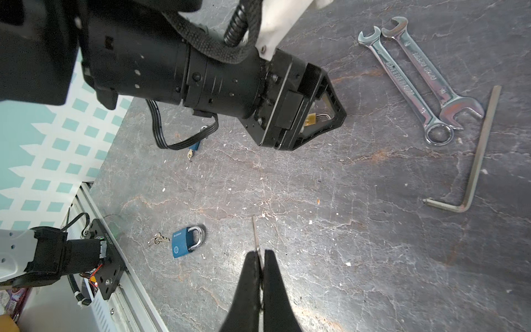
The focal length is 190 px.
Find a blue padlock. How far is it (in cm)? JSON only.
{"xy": [183, 246], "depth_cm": 29.2}
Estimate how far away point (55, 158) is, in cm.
54.4
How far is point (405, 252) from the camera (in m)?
0.172
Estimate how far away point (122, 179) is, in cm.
47.8
